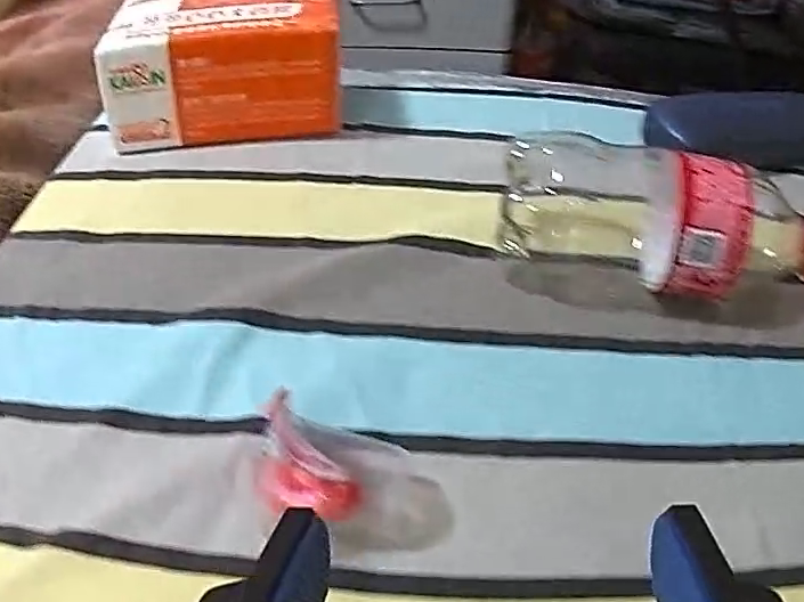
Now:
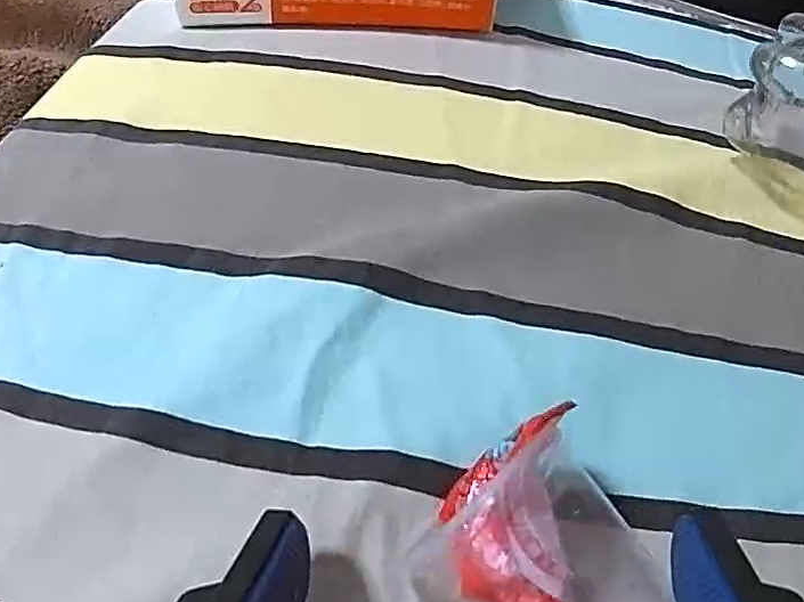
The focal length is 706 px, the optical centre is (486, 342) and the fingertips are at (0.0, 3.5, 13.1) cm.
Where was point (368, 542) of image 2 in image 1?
[240, 475]
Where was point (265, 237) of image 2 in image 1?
[179, 298]
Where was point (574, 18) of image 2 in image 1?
[410, 109]
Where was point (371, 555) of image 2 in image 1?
[243, 484]
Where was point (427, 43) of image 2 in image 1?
[291, 147]
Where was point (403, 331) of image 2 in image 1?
[267, 347]
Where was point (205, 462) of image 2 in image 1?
[148, 435]
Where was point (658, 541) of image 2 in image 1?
[430, 459]
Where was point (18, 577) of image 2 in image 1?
[34, 510]
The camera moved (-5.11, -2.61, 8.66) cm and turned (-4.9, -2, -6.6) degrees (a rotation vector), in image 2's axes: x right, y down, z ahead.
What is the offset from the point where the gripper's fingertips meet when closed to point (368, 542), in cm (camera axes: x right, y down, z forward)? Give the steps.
In image 1: (240, 475)
Lens distortion: small
With the camera's turn undone = (240, 475) rotated by (4.9, 2, 6.6) degrees = (260, 385)
Disparity in y = 385 - 542 = -157 px
Pixels from centre = 385 - 342 = 43 px
Depth = (focal length × move down - pixels from centre × move ahead) / disparity = (706 × (-2.61) - 43 × 8.66) / (-157) = (-1842.66 - 372.38) / (-157) = -2215.04 / (-157) = 14.1 cm
Right of the camera = (x - centre x) × depth / focal length = (368 - 486) × 14.1 / 706 = -2.4 cm
Down from the camera = (y - centre y) × depth / focal length = (542 - 342) × 14.1 / 706 = 4.0 cm
Offset = (right, down, depth) - fingertips = (-2.4, 4.0, 14.1) - (0.0, 3.5, 13.1) = (-2.4, 0.5, 1.0) cm
Would closing now pinch that exact spot? maybe
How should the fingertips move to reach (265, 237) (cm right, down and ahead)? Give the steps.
In image 1: (179, 298)
Lens distortion: too large to triangulate
Depth by eye ≈ 17.9 cm
Right of the camera ≈ -5.9 cm
Down from the camera ≈ -2.8 cm
Offset = (right, down, depth) - fingertips = (-5.9, -2.8, 17.9) - (0.0, 3.5, 13.1) = (-5.9, -6.3, 4.8) cm
Would closing now pinch that exact spot? no
